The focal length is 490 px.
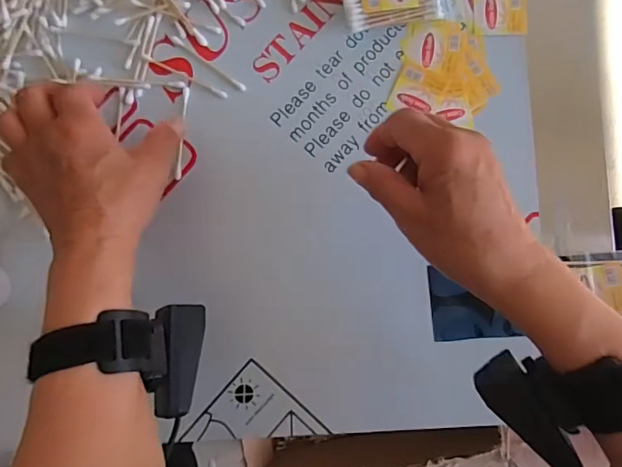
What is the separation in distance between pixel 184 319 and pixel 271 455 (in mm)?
514

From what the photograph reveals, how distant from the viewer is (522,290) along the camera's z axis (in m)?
0.236

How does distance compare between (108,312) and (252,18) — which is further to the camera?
(252,18)

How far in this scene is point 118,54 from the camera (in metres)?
0.404

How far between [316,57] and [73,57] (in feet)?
0.631

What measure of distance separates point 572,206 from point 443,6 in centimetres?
18.8

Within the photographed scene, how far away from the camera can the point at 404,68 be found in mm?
380

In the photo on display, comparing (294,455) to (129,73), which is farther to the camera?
(294,455)

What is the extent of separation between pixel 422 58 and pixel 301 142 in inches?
4.65

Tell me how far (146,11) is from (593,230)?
15.53 inches

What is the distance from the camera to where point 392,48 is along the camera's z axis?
1.256 feet

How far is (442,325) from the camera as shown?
370 mm

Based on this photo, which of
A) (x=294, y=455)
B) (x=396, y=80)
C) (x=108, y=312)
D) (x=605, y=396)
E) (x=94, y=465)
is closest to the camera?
(x=605, y=396)

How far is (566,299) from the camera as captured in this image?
0.232 m

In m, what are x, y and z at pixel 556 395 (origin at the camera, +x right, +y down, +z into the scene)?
(0.135, 0.088, 0.253)

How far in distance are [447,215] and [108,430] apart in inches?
8.21

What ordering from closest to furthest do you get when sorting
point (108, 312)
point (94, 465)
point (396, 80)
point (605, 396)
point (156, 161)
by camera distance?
point (605, 396)
point (94, 465)
point (108, 312)
point (156, 161)
point (396, 80)

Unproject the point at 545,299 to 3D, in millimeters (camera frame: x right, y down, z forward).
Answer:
(118, 33, 232)

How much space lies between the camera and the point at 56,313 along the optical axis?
11.55 inches

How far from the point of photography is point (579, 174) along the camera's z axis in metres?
0.358

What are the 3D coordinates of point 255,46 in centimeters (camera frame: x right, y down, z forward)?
(-4.2, -15.2, 39.6)

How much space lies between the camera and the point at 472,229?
9.58 inches

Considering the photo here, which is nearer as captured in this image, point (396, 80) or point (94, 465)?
point (94, 465)
